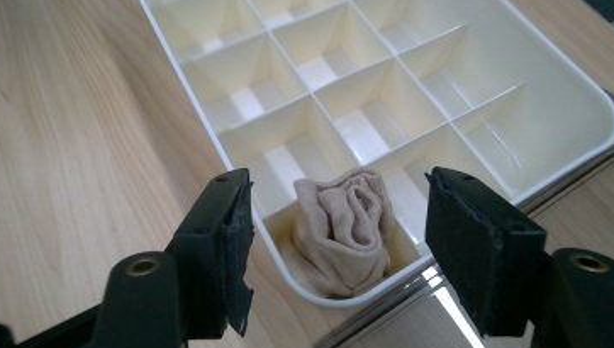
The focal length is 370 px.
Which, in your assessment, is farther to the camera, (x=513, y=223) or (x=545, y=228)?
(x=545, y=228)

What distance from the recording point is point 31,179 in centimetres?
24.9

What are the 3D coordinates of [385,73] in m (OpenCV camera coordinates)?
(0.057, -0.072, 0.264)

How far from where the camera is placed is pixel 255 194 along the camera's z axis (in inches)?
9.81

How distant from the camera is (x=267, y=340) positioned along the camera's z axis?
214 mm

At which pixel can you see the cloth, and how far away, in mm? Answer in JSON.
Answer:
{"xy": [345, 228], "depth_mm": 192}

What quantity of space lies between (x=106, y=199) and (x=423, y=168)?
21.7 cm

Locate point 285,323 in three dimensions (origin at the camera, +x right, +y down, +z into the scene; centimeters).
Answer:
(-1.3, 8.8, 21.8)

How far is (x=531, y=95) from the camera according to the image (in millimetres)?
249

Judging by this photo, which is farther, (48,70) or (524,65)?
(48,70)

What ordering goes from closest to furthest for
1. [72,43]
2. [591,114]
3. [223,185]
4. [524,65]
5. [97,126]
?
[223,185] → [591,114] → [524,65] → [97,126] → [72,43]

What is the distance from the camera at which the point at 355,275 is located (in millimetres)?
195

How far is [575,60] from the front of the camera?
1.021ft

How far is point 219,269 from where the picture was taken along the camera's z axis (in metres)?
0.071

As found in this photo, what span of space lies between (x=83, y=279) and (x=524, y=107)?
1.019 ft

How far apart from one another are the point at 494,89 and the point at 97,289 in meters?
0.301

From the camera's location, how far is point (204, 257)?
0.069 metres

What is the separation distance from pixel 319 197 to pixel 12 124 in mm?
234
